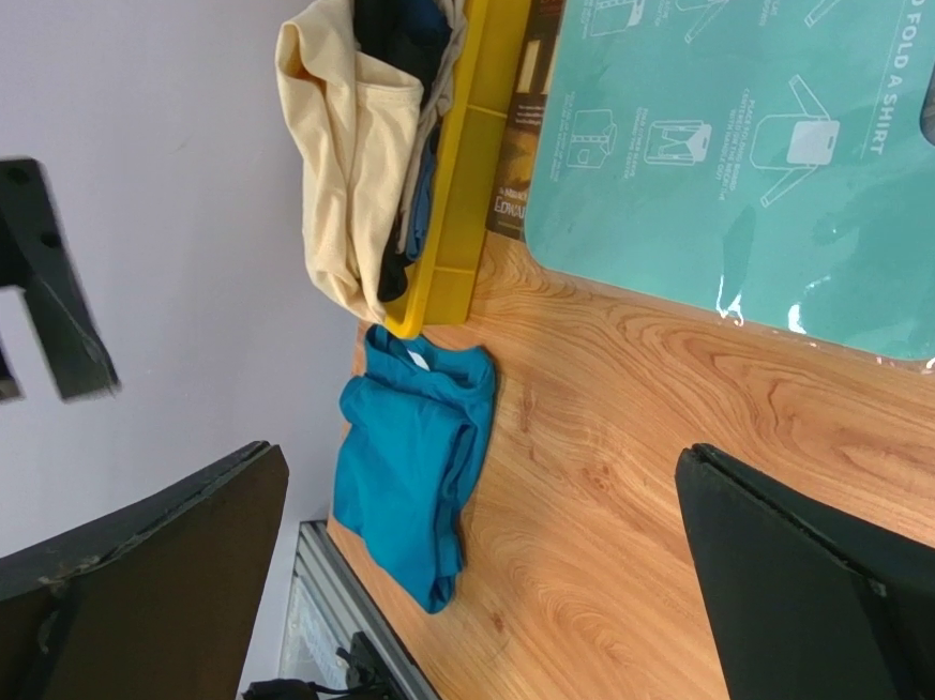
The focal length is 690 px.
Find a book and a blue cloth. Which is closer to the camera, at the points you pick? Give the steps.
Book: pixel (539, 21), depth ≈ 49.9 cm
Blue cloth: pixel (416, 410), depth ≈ 61.1 cm
Comparison: 49.9 < 61.1
Closer: book
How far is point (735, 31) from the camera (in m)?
0.350
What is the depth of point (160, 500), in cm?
10.7
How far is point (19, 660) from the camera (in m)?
0.066
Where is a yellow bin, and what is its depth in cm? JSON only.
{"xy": [434, 303], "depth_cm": 56.2}
